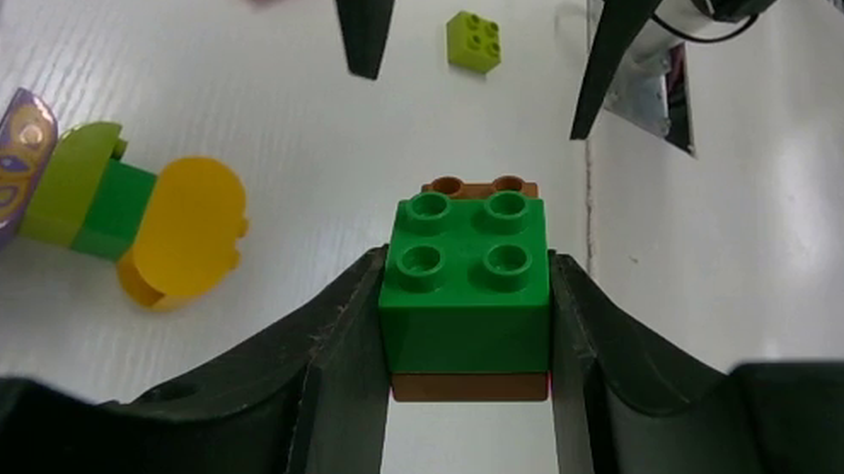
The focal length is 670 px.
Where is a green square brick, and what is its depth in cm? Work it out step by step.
Pixel: (466, 271)
Edges: (463, 200), (463, 372)
Size in pixels = 372 - 200 = 172 px
Actual size ≈ 3.5 cm
Depth = focal length · actual size / size in pixels = 670 · 3.5 / 172 = 13.6 cm
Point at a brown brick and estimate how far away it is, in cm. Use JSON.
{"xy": [476, 186], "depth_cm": 15.1}
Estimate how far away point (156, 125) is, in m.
0.314
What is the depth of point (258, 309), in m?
0.315
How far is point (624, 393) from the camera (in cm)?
7.3
